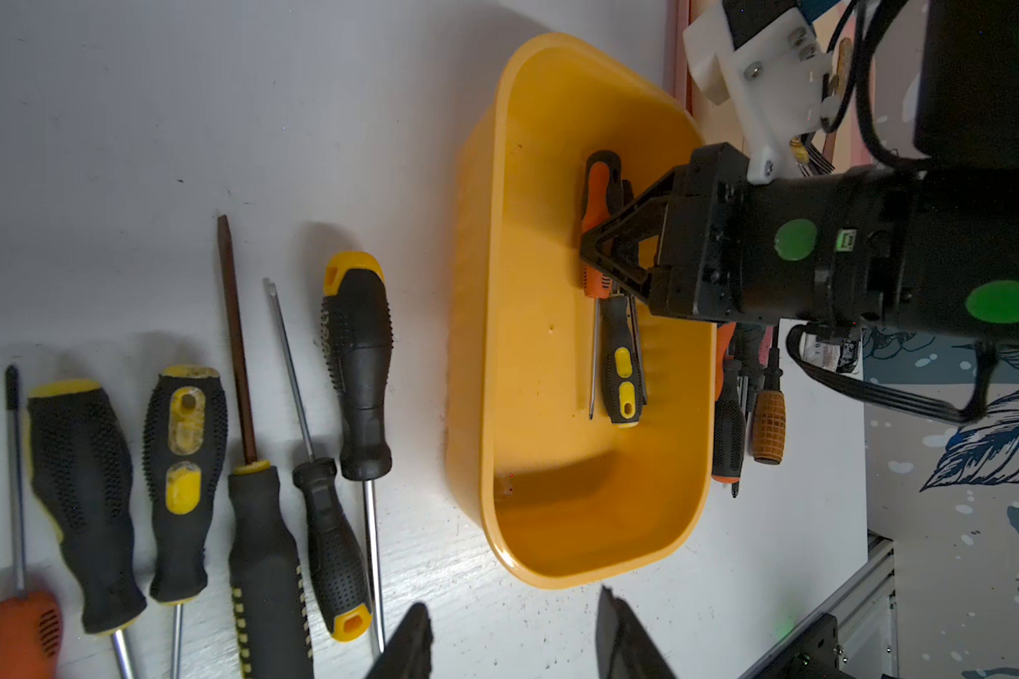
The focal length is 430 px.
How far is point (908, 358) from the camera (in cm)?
59.3
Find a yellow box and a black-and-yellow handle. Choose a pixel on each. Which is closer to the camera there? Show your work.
Yellow box: pixel (584, 496), depth ≈ 28.7 cm
Black-and-yellow handle: pixel (188, 410), depth ≈ 15.4 cm
Depths: 15.4 < 28.7
Answer: black-and-yellow handle
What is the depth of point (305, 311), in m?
0.20
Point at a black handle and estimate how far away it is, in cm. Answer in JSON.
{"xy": [265, 567], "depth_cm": 16.8}
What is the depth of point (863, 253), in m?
0.14
